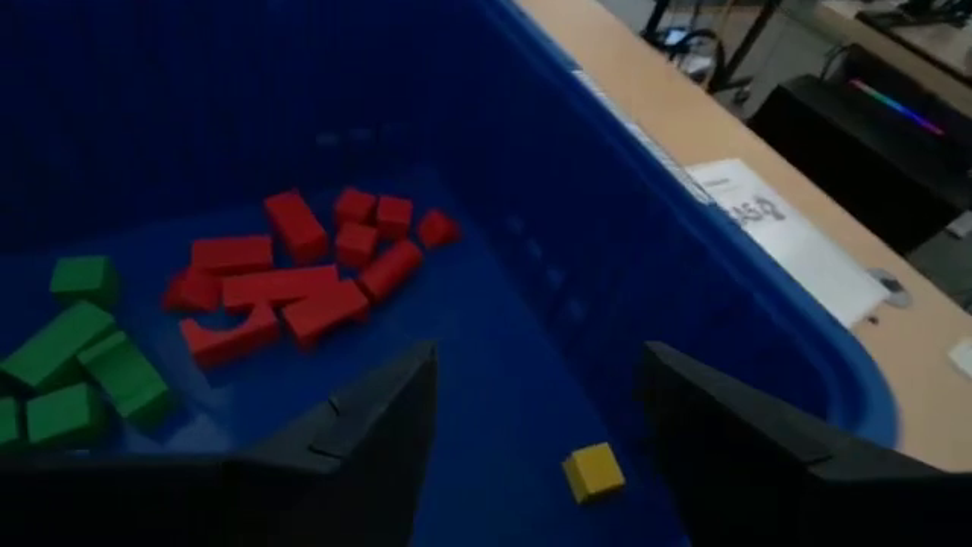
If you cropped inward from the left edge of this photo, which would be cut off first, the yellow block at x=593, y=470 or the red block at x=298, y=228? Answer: The red block
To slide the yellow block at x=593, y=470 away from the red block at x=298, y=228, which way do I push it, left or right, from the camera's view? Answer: Right
